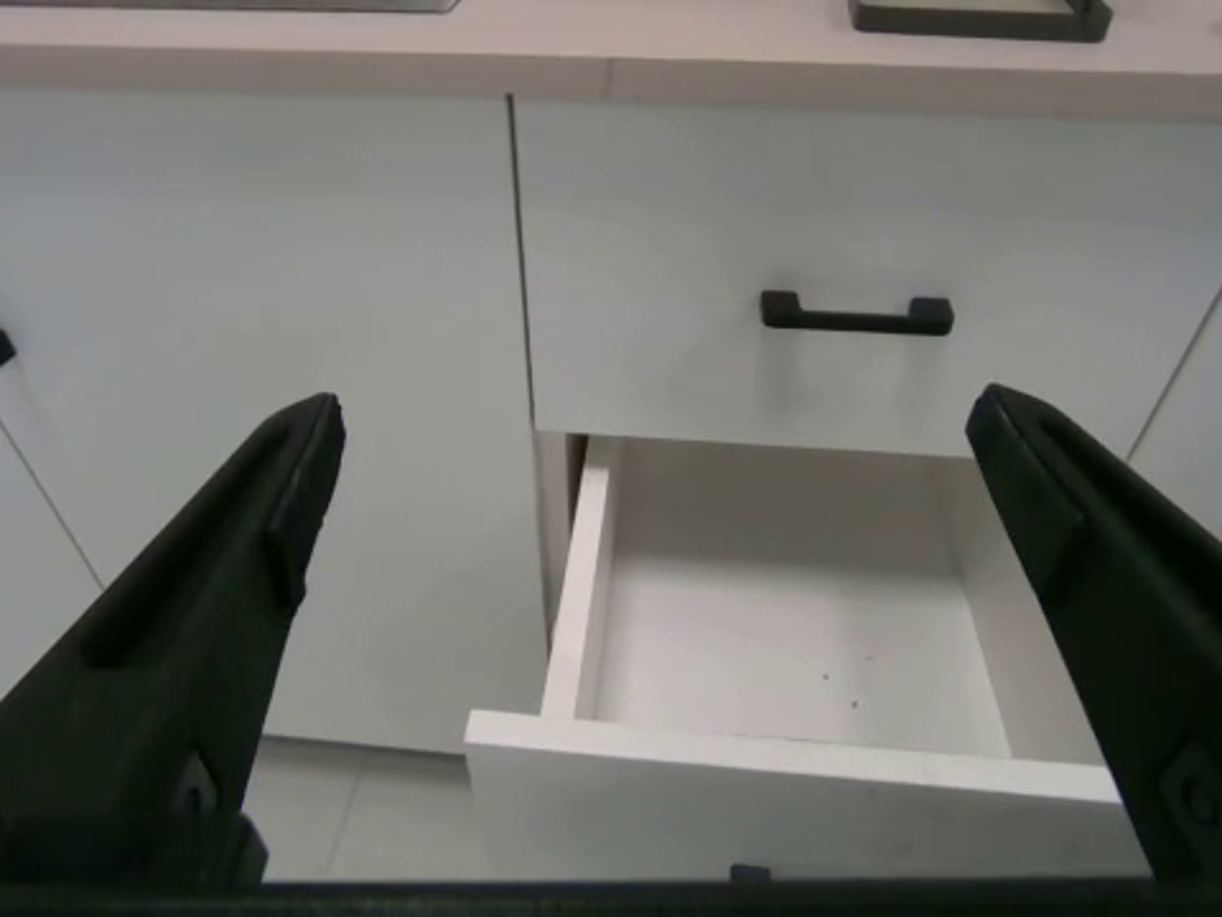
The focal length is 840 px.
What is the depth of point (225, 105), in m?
0.416
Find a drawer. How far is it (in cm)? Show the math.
Pixel: (1073, 225)
Opposite edges: (528, 272), (1215, 293)
Span in pixels = √((1215 - 528)² + (293 - 272)²) = 687 px
Real span ≈ 36.2 cm
Distance from the camera = focal length × real span / span in pixels = 840 × 36.2 / 687 = 44.3 cm
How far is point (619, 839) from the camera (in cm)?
39.7
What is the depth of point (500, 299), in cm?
47.5
